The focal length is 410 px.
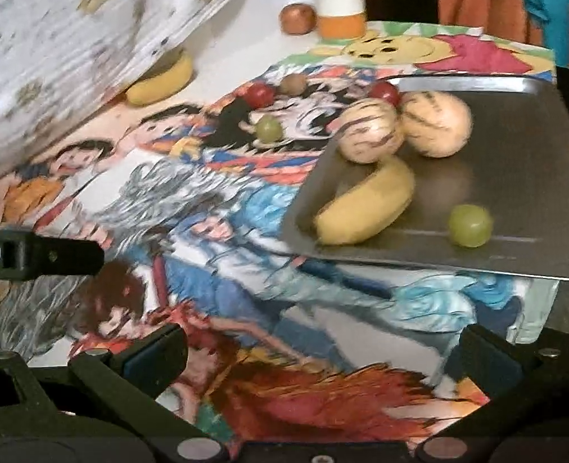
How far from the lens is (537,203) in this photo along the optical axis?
0.245 meters

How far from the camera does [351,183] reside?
1.000 feet

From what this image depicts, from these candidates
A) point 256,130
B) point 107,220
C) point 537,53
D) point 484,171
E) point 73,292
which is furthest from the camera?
point 537,53

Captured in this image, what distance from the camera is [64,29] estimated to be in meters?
0.382

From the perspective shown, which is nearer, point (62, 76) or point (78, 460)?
point (78, 460)

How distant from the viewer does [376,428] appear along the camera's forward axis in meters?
0.163

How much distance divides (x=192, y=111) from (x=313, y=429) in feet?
1.298

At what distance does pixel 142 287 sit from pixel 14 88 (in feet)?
0.977

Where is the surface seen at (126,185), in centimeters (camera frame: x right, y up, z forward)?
(-13.7, 3.9, 34.5)

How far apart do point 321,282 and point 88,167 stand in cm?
29.5

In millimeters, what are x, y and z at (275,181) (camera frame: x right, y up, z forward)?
(-7, 38, 321)

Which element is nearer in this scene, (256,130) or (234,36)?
(256,130)

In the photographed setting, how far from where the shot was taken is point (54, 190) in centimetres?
37.0

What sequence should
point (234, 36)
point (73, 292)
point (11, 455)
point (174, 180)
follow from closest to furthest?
point (11, 455)
point (73, 292)
point (174, 180)
point (234, 36)

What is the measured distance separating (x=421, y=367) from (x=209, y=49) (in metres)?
0.587

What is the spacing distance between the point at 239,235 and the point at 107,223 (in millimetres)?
116

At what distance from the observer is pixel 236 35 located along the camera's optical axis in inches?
25.86

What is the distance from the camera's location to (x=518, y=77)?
377mm

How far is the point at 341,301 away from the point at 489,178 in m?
0.149

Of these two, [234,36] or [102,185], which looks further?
[234,36]

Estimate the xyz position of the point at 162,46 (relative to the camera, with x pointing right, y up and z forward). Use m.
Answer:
(-0.169, 0.247, 0.515)

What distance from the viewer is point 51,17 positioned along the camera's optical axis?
1.191ft

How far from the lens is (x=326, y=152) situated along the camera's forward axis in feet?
1.067
